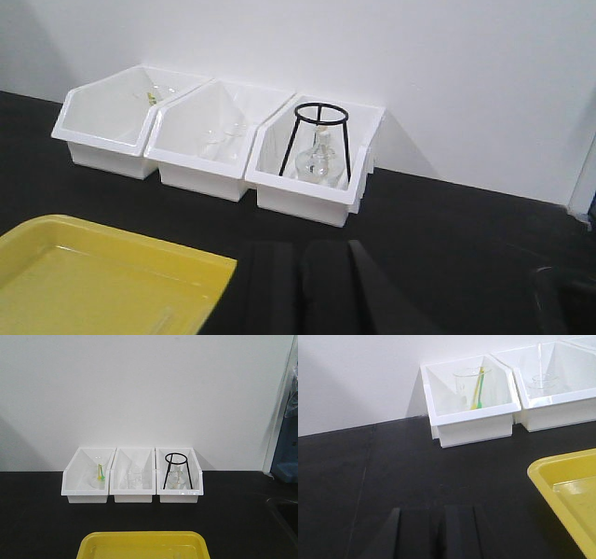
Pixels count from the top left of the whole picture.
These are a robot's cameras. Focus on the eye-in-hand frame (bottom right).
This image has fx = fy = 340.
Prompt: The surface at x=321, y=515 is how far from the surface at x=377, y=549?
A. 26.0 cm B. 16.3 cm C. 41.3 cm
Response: C

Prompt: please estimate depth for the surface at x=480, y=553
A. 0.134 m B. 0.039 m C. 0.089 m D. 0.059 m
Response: C

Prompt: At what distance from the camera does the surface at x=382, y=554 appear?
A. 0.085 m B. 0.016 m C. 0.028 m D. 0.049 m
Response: A

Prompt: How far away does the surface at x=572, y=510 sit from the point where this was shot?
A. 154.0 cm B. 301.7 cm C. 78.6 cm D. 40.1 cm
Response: D

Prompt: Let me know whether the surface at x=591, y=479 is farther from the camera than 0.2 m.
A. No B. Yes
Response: B

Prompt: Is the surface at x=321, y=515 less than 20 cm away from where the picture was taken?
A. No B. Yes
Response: A

